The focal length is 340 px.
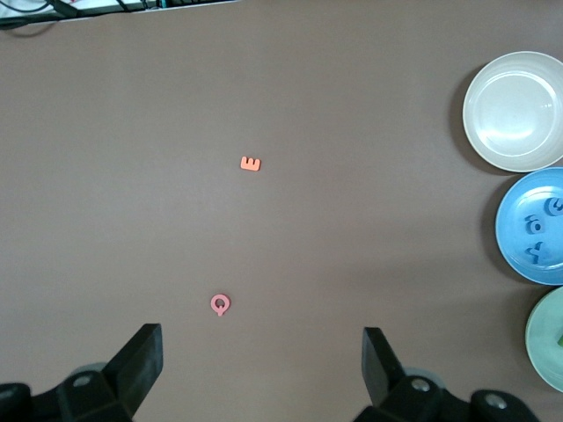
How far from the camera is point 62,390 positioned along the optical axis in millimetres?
101

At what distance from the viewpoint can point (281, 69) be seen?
0.593 meters

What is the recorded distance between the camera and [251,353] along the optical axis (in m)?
0.613

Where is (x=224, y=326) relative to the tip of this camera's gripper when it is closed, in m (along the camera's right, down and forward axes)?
(-0.097, 0.139, 0.449)

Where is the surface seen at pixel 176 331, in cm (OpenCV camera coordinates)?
(-19.6, 21.3, 61.6)

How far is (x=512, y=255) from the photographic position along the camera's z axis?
575mm

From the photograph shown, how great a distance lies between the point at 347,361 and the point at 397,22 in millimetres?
601

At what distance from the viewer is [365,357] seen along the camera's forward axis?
14.5 cm

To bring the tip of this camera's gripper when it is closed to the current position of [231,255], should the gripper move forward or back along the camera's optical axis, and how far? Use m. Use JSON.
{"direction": "forward", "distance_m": 0.443}

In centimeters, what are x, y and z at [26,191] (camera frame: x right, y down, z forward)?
(-47.0, -4.3, 61.6)

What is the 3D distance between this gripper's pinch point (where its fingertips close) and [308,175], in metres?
0.456

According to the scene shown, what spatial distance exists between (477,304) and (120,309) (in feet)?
2.097

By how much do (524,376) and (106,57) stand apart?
932mm

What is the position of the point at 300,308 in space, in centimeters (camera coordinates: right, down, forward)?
(2.9, 16.6, 60.6)

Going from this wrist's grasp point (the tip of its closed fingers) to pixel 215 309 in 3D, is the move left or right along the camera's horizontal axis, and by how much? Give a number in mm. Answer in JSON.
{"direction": "left", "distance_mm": 113}

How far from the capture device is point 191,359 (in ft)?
2.025

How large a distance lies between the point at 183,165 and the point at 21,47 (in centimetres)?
36.2

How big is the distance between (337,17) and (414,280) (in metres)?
0.479

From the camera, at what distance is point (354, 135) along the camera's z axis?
1.943ft

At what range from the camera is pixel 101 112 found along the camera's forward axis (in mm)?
607

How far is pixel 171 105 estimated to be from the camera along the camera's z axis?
602 millimetres

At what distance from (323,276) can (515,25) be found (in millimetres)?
541
